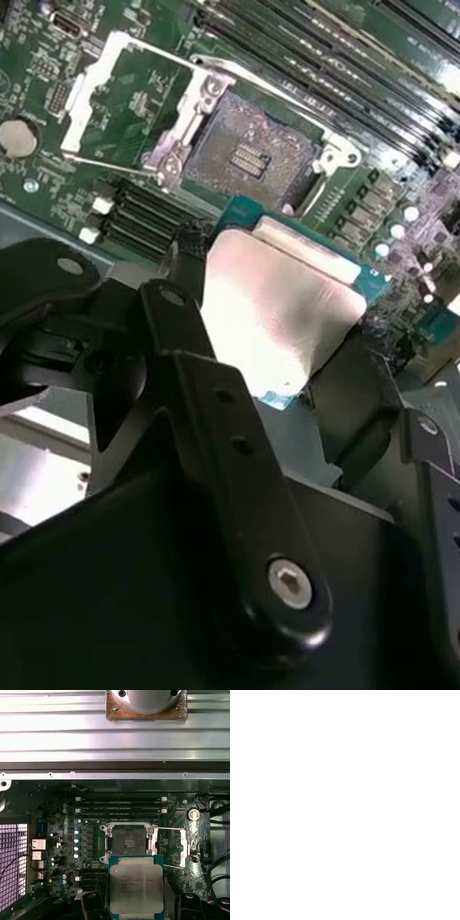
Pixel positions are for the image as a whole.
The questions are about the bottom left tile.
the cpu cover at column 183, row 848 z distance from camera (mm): 324
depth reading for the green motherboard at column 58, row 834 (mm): 345
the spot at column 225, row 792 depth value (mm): 330
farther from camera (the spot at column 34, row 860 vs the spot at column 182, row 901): spot at column 34, row 860
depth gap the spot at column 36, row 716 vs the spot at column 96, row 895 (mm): 278
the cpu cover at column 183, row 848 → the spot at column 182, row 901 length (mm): 238
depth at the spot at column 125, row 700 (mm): 348
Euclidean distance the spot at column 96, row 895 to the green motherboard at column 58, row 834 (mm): 253
